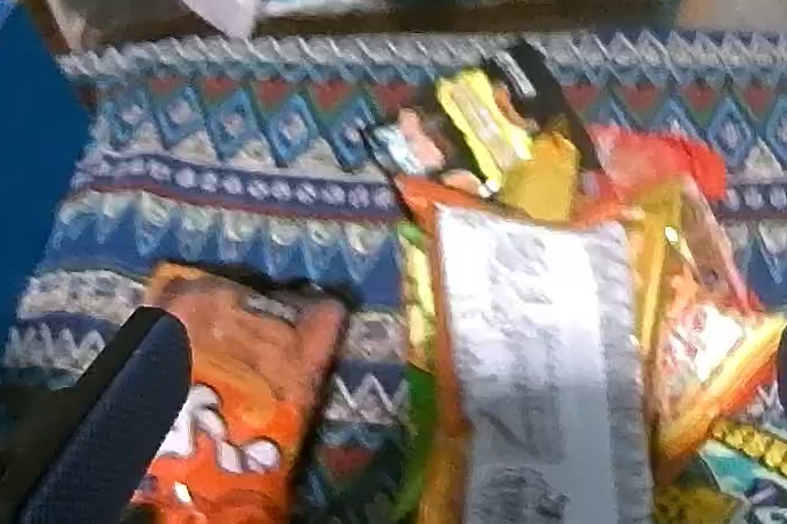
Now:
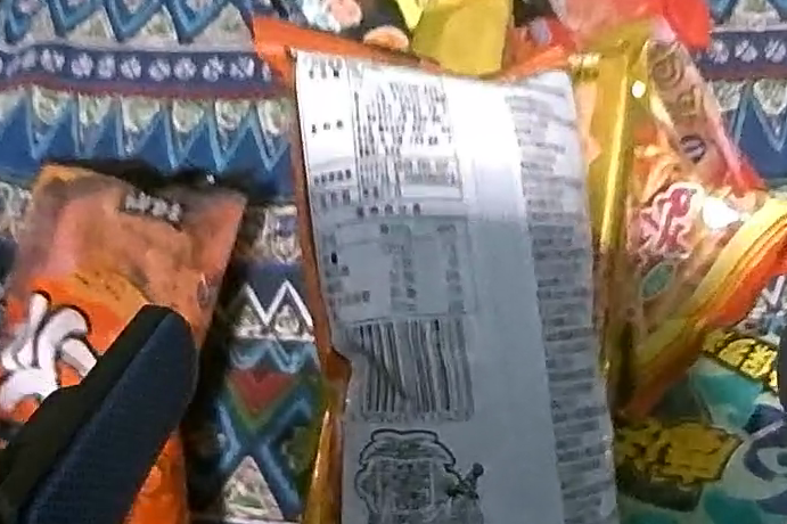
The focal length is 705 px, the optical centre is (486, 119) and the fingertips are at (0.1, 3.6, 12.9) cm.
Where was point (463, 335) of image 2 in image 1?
[556, 406]
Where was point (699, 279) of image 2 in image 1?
[712, 380]
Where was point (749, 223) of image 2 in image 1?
[752, 337]
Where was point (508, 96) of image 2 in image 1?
[585, 243]
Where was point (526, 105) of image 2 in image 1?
[597, 249]
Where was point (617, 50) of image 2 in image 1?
[658, 207]
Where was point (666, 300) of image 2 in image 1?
[686, 395]
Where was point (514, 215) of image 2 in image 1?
[589, 327]
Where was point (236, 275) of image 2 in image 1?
[333, 367]
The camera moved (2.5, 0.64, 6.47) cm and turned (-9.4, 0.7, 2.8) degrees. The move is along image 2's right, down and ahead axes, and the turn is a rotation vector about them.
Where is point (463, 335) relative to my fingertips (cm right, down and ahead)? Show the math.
Match in image 1: (556, 406)
Lens distortion: too large to triangulate
Depth by eye ≈ 13.2 cm
Right of the camera ≈ -0.5 cm
Down from the camera ≈ 4.2 cm
From the fingertips = (right, down, depth) - fingertips = (-0.5, 4.2, 13.2) - (0.1, 3.6, 12.9) = (-0.6, 0.6, 0.3) cm
Between the fingers? yes
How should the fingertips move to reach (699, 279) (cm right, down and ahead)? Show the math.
Match in image 1: (712, 380)
Lens distortion: too large to triangulate
Depth by eye ≈ 19.3 cm
Right of the camera ≈ 6.1 cm
Down from the camera ≈ 4.6 cm
From the fingertips = (right, down, depth) - fingertips = (6.1, 4.6, 19.3) - (0.1, 3.6, 12.9) = (6.0, 1.0, 6.4) cm
Between the fingers? no
